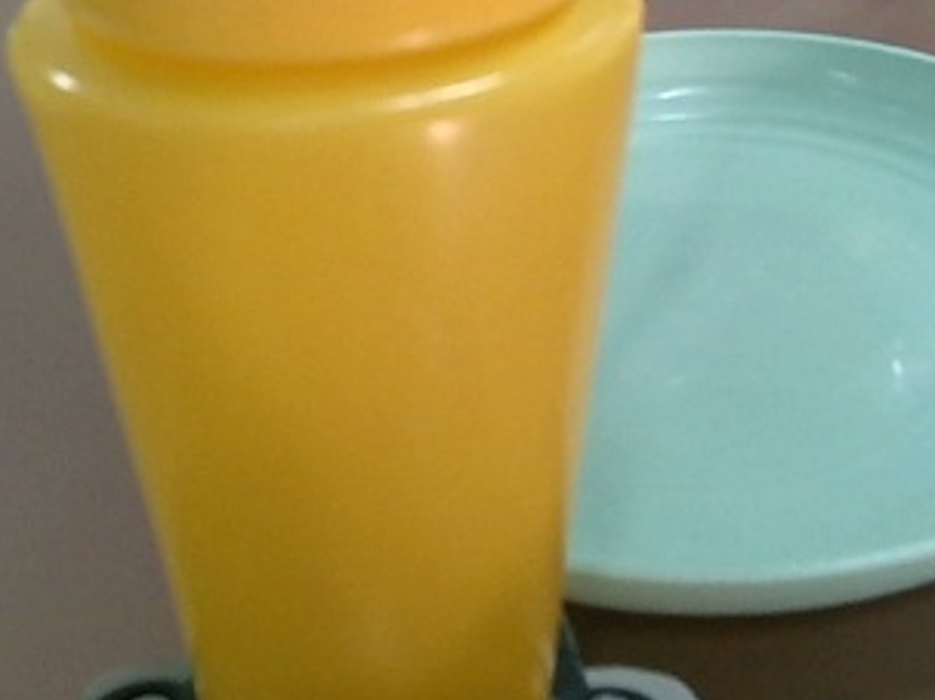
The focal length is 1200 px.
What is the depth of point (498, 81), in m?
0.074
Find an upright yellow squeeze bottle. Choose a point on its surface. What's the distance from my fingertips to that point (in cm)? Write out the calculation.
Where the fingertips would meet: at (416, 622), depth ≈ 16.4 cm
Upright yellow squeeze bottle: at (319, 245), depth ≈ 7.3 cm
Forward = object depth - fingertip depth = 7.3 - 16.4 = -9.1 cm
Right of the fingertips ≈ 0.0 cm
Down from the fingertips ≈ -5.6 cm
Total distance = √(forward² + right² + down²) = √((-9.1)² + 0.0² + (-5.6)²) = 10.7 cm
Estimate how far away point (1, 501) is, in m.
0.243
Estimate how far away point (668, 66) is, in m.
0.335
